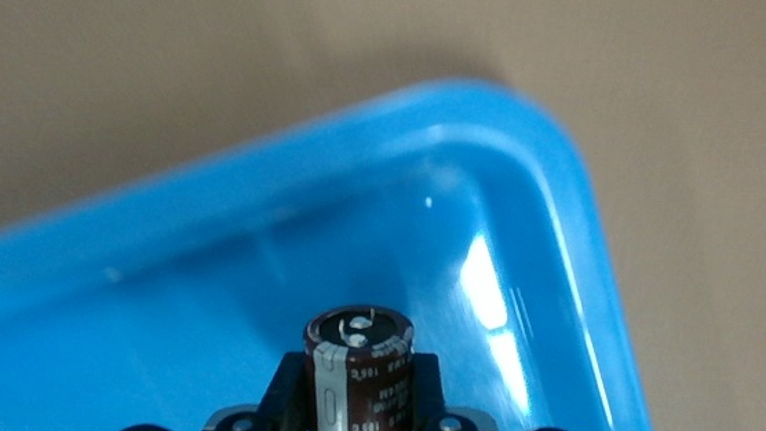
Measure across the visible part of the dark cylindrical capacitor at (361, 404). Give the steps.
Physical span ≈ 2.5 cm
Edge pixels: (310, 404), (411, 404)
Span in pixels = 411 − 310 = 101 px
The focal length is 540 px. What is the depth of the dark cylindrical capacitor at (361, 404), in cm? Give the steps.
Distance from the camera = focal length × physical span / span in pixels = 540 × 2.5 / 101 = 13.4 cm
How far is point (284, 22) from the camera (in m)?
0.156
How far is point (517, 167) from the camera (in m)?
0.138
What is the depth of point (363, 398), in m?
0.127
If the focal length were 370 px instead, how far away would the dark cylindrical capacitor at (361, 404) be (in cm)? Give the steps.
Distance from the camera = focal length × physical span / span in pixels = 370 × 2.5 / 101 = 9.2 cm
